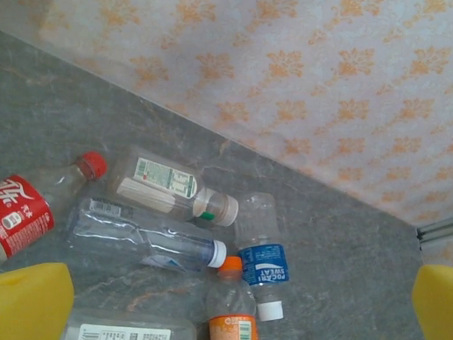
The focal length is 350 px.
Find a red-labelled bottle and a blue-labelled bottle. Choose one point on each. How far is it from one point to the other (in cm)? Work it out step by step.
Red-labelled bottle: at (5, 217), depth ≈ 28.1 cm
Blue-labelled bottle: at (264, 261), depth ≈ 42.9 cm
Offset in the image plane ≈ 23.9 cm
Depth offset = 42.9 - 28.1 = 14.8 cm
Total distance = √(offset in the image plane² + depth offset²) = √(23.9² + 14.8²) = 28.1 cm
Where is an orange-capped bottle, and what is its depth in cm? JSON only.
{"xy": [233, 318], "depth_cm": 37.5}
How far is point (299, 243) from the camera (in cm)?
56.5
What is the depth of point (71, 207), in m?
0.34
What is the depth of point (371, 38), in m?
0.43
